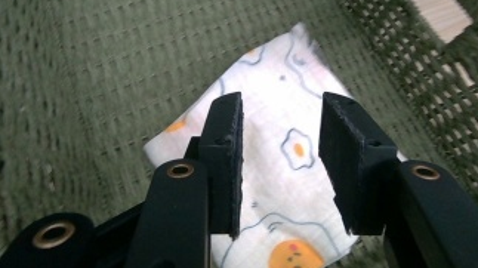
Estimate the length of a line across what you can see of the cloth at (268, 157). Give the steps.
Real size: about 14.6 cm
Endpoints: (219, 80), (334, 259)
Size in the image = sqrt((334 - 219)^2 + (259 - 80)^2) = 213 px
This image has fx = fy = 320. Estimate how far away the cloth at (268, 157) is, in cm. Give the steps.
Distance from the camera = focal length * real size / size in the image = 320 * 14.6 / 213 = 21.9 cm
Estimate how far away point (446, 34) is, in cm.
31.2
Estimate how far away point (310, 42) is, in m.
0.274
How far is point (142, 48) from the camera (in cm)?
27.8
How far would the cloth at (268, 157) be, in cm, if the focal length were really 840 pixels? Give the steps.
Distance from the camera = focal length * real size / size in the image = 840 * 14.6 / 213 = 57.6 cm
